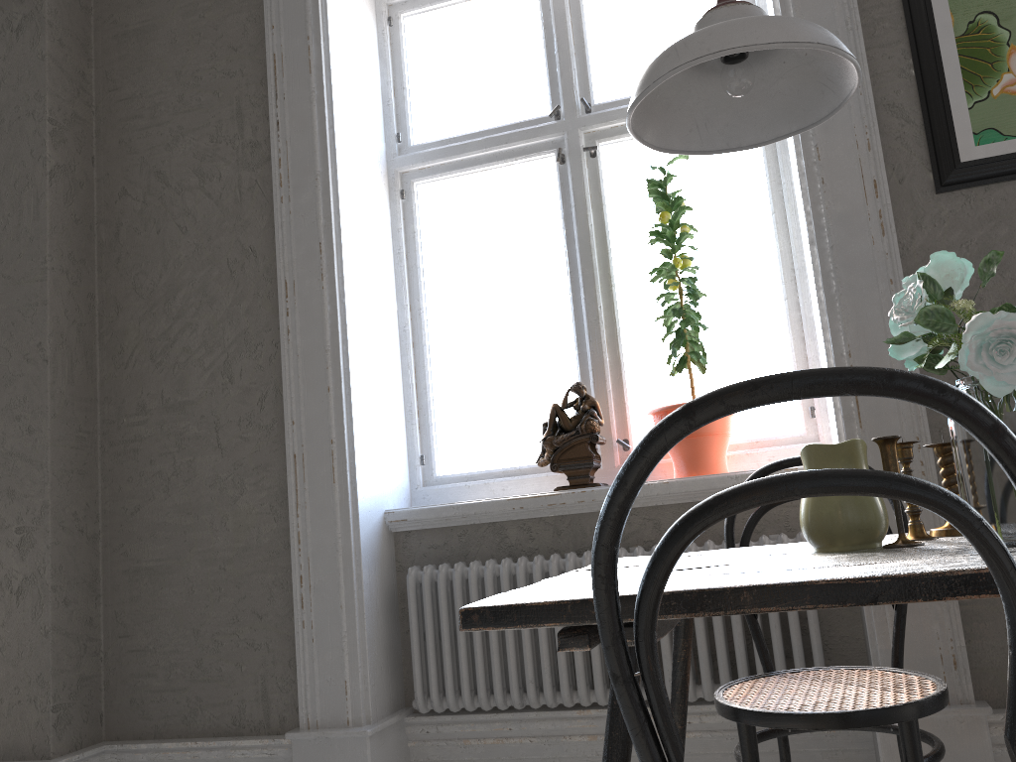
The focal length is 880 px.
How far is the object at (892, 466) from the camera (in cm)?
134.7
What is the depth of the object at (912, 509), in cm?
145.5
